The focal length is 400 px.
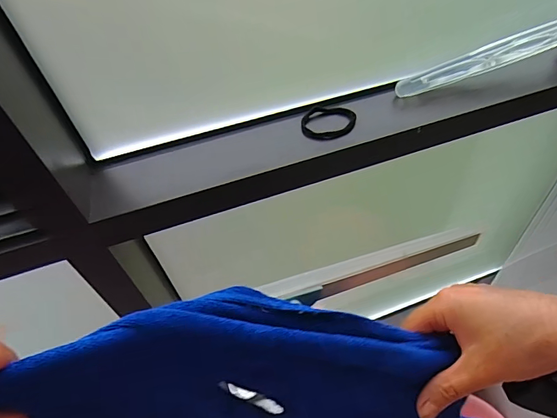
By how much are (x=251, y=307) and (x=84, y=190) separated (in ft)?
0.889

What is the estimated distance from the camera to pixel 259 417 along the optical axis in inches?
10.64

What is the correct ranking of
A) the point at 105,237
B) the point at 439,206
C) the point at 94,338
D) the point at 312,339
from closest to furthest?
the point at 94,338 < the point at 312,339 < the point at 105,237 < the point at 439,206

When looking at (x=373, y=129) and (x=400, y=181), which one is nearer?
(x=373, y=129)

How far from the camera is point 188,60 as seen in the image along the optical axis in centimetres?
108.5

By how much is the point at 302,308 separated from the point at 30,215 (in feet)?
0.932

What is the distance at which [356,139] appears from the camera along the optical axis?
1.494 ft

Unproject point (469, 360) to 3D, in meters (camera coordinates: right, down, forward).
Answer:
(0.125, 0.099, 0.256)

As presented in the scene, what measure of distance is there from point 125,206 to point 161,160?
2.47 inches

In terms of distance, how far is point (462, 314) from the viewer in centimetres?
26.2

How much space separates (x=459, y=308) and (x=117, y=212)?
333 millimetres

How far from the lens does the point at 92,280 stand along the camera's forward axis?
46.4 centimetres

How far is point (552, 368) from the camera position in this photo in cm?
23.7

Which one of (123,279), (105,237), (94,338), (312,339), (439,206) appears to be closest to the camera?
(94,338)

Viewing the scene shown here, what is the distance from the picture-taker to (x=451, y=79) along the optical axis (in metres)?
0.471

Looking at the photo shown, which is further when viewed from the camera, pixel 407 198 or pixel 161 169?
pixel 407 198

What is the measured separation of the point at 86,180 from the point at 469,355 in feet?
1.272

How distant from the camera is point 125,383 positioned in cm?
23.2

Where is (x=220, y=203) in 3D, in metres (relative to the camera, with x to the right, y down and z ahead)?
(-0.070, -0.007, 0.506)

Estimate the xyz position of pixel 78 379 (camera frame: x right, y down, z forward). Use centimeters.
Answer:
(-10.1, 8.6, 21.2)

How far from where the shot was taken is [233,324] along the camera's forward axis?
227mm

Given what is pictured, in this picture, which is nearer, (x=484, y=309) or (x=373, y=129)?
(x=484, y=309)

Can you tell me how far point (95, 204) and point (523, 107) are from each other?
0.552m
